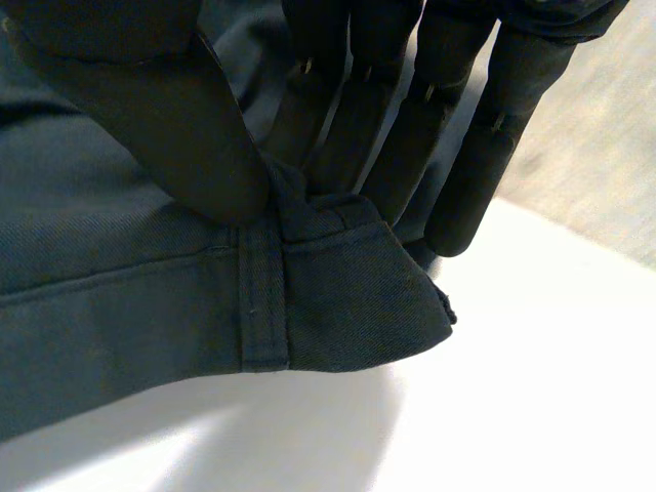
Query: Tell me the distance between the camera and point (567, 181). A rough figure will do. Tell me briefly.
Result: 575 millimetres or so.
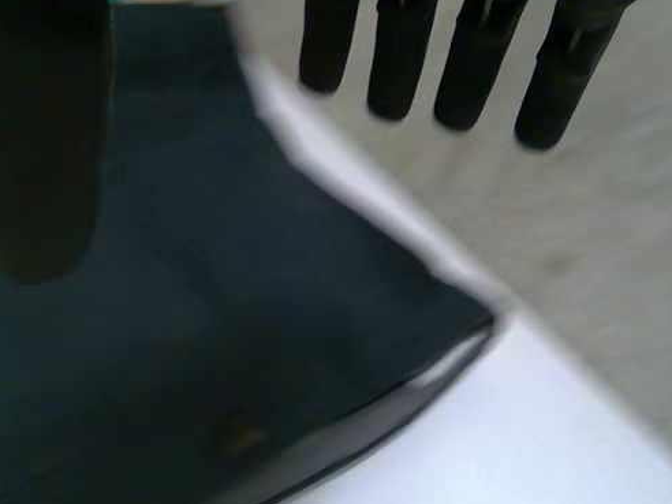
Query: Tell me the distance between the camera and point (537, 418). A rough figure will do. Tell me briefly.
Result: 521 millimetres or so.
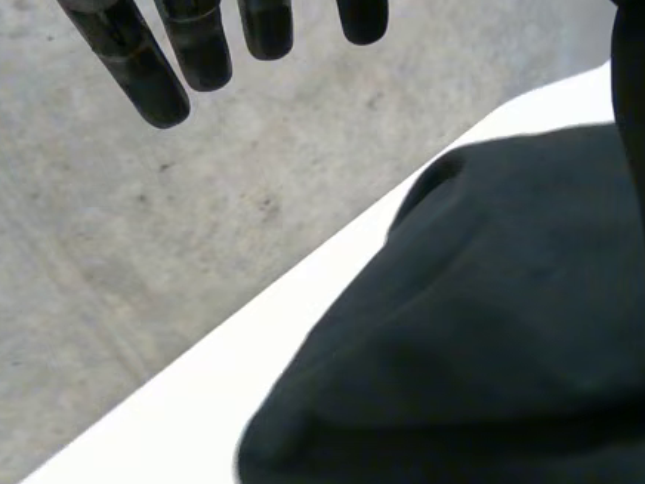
Query: Tell me the distance between the camera and point (166, 194). A rough figure will do. Tell me briefly.
Result: 624 millimetres or so.
